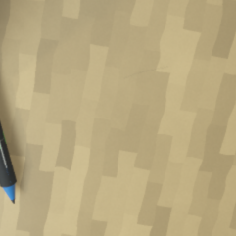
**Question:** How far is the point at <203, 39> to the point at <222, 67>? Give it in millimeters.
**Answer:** 19 mm.

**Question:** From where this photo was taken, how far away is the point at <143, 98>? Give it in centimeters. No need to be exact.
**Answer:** 27 cm.

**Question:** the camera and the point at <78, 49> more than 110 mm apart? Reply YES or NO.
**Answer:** YES.

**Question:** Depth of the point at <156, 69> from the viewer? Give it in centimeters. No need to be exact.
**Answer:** 27 cm.

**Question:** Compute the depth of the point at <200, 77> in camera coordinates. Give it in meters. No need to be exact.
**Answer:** 0.27 m.

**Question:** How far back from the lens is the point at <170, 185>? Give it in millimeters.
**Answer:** 295 mm.

